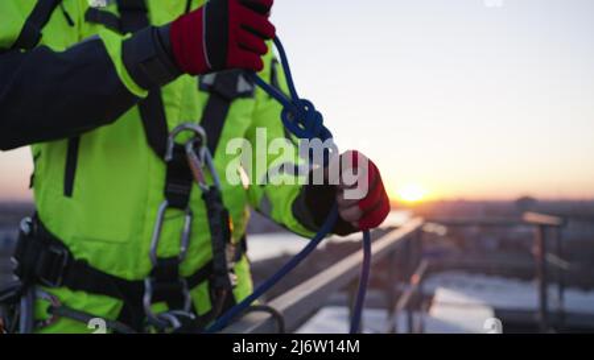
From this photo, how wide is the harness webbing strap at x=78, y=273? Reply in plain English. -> The harness webbing strap at x=78, y=273 measures 4.0 centimetres across.
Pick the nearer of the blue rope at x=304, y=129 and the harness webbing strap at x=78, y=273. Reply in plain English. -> Out of the blue rope at x=304, y=129 and the harness webbing strap at x=78, y=273, closest to the camera is the blue rope.
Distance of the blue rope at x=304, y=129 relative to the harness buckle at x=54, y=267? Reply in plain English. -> Taking depth into account, the harness buckle at x=54, y=267 and the blue rope at x=304, y=129 are 38.6 centimetres apart.
